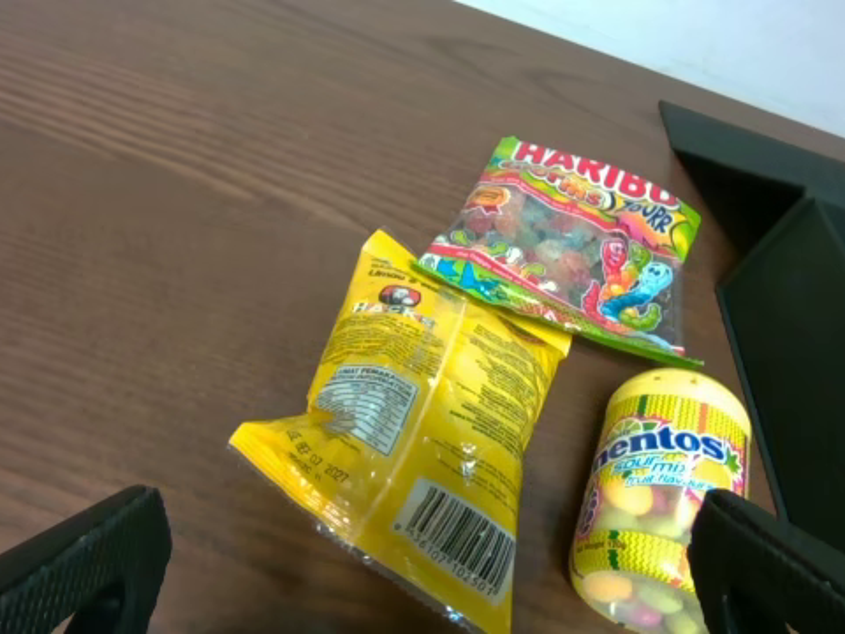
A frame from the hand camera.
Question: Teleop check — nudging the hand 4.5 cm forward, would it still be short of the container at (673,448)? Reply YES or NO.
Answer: YES

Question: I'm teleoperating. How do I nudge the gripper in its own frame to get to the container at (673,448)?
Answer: Using the gripper's own axes, the move from the fingertips to the container at (673,448) is 8.9 cm to the right, 5.9 cm down and 9.2 cm forward.

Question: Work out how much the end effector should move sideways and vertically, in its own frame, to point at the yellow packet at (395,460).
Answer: Go 1.0 cm to the left and 5.4 cm down.

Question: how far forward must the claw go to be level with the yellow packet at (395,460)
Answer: Estimated 7.9 cm.

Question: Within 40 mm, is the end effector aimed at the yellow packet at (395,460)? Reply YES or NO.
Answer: NO

